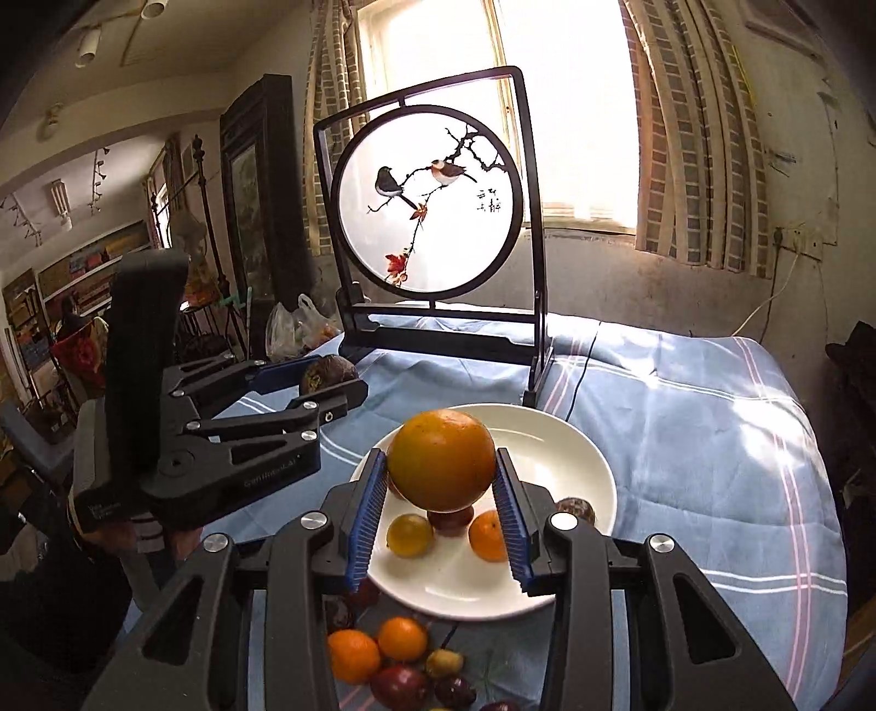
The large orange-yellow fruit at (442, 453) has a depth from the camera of 10.8 cm.
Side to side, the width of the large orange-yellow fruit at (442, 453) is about 3.8 cm.
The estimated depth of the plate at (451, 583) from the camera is 24.0 cm.
